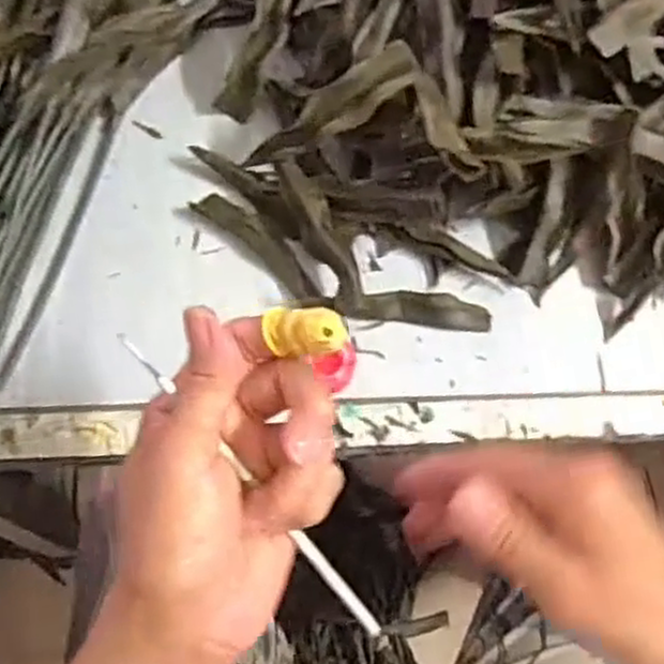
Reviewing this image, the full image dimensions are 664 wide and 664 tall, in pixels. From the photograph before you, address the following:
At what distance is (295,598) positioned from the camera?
3.424ft

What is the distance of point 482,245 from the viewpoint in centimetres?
48.2

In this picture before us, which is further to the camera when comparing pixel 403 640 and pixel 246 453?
pixel 403 640

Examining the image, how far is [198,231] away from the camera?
478 millimetres

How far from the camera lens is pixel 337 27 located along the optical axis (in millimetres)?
464

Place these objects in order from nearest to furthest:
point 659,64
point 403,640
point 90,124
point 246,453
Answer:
point 246,453, point 659,64, point 90,124, point 403,640

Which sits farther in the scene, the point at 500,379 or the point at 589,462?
the point at 500,379

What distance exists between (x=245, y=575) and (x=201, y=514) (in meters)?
0.037

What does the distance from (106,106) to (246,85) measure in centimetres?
8.4

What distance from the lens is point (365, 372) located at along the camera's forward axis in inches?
17.57

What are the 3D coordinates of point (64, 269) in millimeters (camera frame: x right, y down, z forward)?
(-147, -34, 466)

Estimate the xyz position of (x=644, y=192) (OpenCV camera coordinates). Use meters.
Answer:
(0.179, -0.080, 0.464)

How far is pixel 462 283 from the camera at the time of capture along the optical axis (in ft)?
1.542

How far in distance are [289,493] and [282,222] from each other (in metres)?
0.209

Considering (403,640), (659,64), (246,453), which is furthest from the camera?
(403,640)

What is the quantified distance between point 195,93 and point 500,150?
0.663ft

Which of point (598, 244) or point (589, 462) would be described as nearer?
point (589, 462)

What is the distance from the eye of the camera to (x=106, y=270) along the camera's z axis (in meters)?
0.465

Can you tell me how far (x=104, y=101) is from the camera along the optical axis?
0.498 meters

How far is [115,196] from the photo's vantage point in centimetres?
48.5

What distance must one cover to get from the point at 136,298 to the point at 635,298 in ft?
0.923

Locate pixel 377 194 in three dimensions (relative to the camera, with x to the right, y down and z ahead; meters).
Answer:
(0.026, -0.076, 0.456)

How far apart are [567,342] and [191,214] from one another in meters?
0.228
